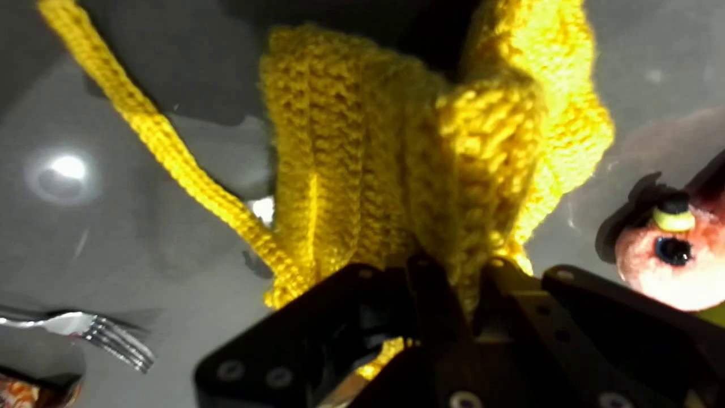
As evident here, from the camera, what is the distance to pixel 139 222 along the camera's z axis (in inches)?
8.86

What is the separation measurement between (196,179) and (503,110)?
15.4cm

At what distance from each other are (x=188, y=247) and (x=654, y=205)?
13.16 inches

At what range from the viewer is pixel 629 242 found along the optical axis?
0.31 meters

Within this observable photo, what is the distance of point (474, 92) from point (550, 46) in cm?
5.9

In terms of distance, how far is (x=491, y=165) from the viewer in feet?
0.41

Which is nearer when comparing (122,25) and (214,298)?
(122,25)

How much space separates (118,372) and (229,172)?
7.68 inches

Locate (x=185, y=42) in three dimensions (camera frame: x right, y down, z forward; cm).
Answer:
(-7.4, -6.8, 17.4)

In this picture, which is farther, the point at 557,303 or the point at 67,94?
the point at 67,94

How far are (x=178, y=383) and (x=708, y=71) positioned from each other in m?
0.42

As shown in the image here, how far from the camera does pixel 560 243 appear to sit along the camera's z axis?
325 millimetres

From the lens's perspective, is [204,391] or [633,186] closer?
[204,391]

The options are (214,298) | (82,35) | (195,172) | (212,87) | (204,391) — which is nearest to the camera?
(204,391)

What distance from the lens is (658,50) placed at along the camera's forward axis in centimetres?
23.1

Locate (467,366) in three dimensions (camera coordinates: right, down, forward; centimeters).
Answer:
(1.9, 3.0, 7.7)

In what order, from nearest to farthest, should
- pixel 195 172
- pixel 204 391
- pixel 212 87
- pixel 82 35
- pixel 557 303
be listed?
1. pixel 204 391
2. pixel 557 303
3. pixel 82 35
4. pixel 212 87
5. pixel 195 172

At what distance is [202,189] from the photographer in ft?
0.70

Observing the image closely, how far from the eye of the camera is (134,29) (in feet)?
0.55

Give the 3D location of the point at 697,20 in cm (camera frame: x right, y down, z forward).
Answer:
(18.1, -10.0, 22.5)

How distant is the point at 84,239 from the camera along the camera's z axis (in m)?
0.22

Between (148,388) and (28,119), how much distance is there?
0.756 feet

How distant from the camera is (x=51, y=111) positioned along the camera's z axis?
18.0 centimetres
